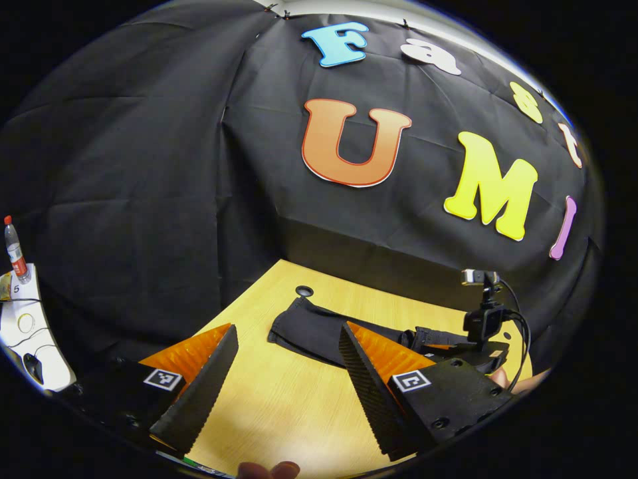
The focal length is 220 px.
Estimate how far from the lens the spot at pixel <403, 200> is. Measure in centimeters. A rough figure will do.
About 56 cm.

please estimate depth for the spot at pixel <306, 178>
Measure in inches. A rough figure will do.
Estimated at 24 in.

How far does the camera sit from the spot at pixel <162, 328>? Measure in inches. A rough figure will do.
The spot at pixel <162, 328> sits about 24 in away.

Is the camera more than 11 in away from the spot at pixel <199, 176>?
Yes

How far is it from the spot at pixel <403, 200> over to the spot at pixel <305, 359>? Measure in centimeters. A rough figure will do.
Around 51 cm, point to point.

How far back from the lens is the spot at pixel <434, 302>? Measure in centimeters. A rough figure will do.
65 cm.

